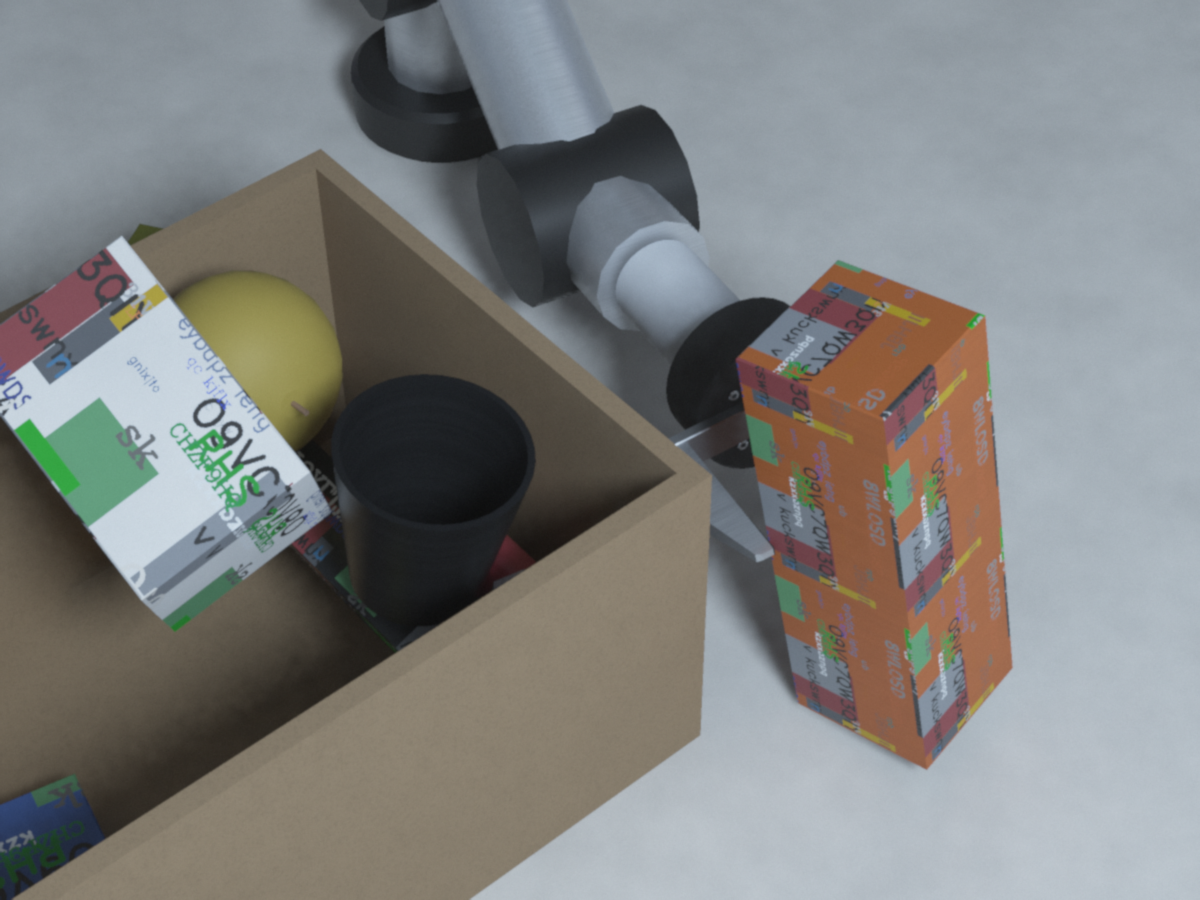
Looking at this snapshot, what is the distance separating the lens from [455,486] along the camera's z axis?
3.076 feet

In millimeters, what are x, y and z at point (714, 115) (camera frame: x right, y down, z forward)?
(65, -191, 1301)

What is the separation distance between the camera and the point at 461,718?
860 mm

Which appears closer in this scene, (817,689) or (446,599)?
(446,599)

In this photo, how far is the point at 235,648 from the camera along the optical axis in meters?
1.036

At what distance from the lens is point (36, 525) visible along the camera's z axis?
1.020 meters

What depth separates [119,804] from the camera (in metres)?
0.979

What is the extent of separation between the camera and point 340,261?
1.037 metres

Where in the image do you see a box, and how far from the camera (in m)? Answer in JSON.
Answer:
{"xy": [150, 436], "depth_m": 0.856}

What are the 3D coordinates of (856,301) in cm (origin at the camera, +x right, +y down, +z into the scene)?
(9.9, -5.7, 88.1)

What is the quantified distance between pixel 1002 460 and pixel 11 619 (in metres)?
0.478

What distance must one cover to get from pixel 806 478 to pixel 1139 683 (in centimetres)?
22.9

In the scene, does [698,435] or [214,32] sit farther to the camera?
[214,32]

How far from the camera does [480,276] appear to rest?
1210 mm

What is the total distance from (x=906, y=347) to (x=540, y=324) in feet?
1.178

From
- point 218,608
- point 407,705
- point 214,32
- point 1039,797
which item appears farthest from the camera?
point 214,32

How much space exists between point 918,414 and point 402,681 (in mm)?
215

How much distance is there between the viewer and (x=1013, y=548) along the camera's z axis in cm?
107.8
